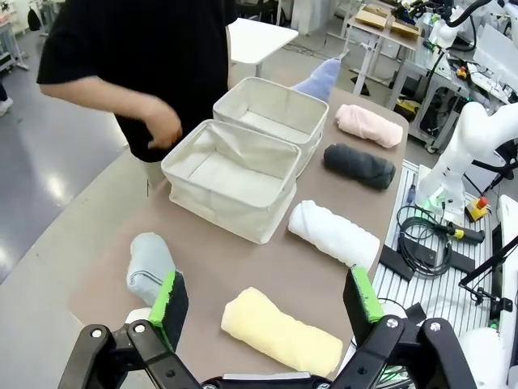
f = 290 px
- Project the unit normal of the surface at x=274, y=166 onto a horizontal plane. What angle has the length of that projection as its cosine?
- 3°.
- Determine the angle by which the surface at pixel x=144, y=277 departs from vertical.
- 20°.
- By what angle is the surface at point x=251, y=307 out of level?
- 8°.
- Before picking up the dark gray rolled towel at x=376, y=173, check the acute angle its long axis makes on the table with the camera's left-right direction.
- 25°.
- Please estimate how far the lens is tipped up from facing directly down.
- 38°.
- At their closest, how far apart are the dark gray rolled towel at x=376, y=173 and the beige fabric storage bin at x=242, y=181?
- 11.9 cm.
